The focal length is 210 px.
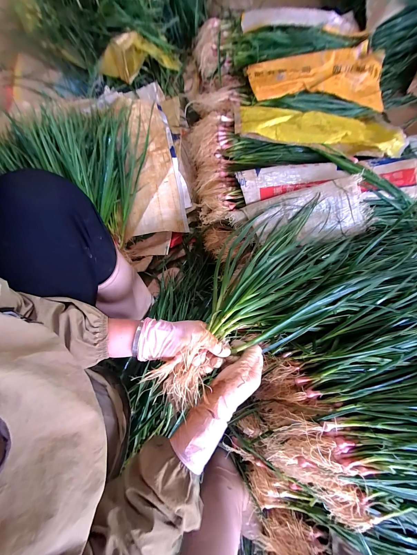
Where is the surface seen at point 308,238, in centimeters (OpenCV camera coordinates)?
(26.8, -10.5, 57.0)

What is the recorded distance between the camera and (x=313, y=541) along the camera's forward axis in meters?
0.493

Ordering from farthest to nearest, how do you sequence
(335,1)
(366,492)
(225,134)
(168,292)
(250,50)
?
(335,1) > (250,50) > (225,134) > (168,292) > (366,492)

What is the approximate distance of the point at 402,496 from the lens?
1.340 ft

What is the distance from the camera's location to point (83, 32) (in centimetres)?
90.8

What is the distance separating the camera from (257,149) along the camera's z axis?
0.697 m

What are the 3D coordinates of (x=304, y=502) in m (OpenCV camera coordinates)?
(0.217, 0.510, 0.483)

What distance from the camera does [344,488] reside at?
39.8cm

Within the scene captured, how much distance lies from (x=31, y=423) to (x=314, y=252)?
1.936 ft

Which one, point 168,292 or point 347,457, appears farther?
point 168,292

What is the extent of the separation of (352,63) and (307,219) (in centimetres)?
66.1

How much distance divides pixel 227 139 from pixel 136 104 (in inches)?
16.70

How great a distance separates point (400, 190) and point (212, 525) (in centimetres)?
90.4

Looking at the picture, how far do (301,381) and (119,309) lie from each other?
43.5 cm

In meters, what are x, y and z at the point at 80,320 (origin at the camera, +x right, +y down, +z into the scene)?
(-0.192, 0.064, 0.320)

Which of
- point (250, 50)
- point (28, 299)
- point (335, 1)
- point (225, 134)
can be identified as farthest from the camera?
point (335, 1)

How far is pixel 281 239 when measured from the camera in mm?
555

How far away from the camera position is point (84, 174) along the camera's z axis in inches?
26.86

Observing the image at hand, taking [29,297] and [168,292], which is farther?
[168,292]

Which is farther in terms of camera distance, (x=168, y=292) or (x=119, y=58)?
(x=119, y=58)

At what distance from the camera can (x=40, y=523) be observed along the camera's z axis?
0.501 feet

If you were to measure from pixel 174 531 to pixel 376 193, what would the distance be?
80.9 cm

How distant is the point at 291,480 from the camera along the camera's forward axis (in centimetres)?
48.1
